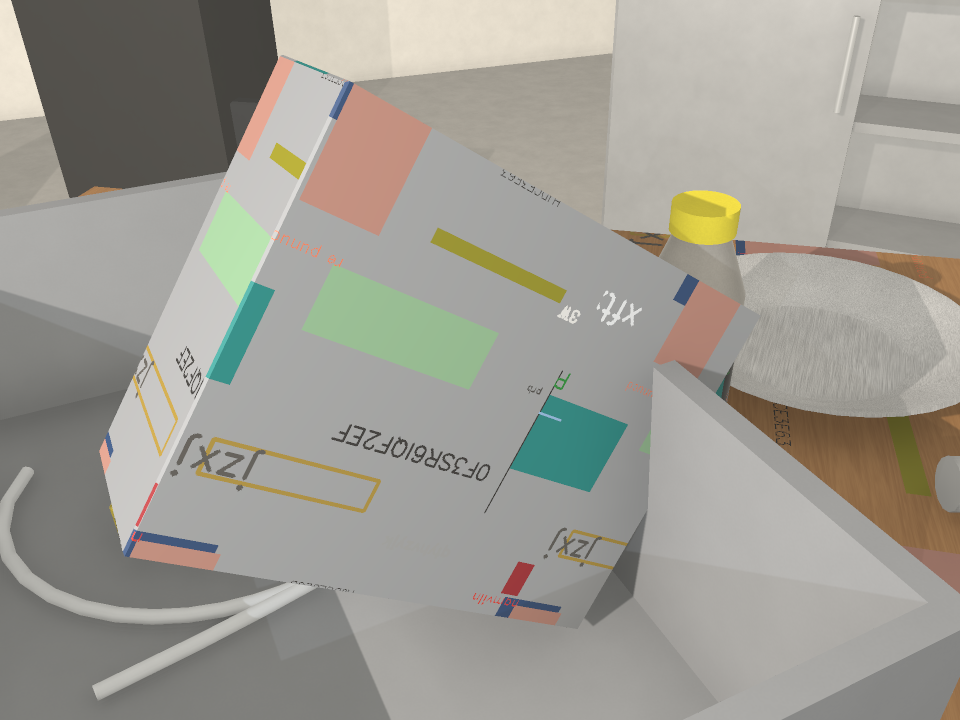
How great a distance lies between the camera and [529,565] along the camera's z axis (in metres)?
0.322

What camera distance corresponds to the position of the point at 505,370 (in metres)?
0.280

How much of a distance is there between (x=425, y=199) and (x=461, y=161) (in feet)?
0.049

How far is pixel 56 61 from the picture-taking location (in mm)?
2042

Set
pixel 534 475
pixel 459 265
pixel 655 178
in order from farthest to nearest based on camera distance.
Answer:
1. pixel 655 178
2. pixel 534 475
3. pixel 459 265

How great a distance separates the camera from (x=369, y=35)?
336.5 cm

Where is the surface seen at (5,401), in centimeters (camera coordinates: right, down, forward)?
(-26.6, 2.3, 48.2)

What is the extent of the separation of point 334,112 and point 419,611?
22.5 centimetres

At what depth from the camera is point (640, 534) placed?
352 millimetres

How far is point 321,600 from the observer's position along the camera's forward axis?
37.3 cm

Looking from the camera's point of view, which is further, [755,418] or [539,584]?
[755,418]

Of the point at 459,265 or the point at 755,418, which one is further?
the point at 755,418

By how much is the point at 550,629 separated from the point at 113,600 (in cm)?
19.0

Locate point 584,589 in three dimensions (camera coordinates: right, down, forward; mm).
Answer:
(42, 91, 343)

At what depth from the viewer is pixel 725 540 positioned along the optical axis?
297mm

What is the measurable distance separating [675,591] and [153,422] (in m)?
0.205

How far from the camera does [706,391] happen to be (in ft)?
0.979
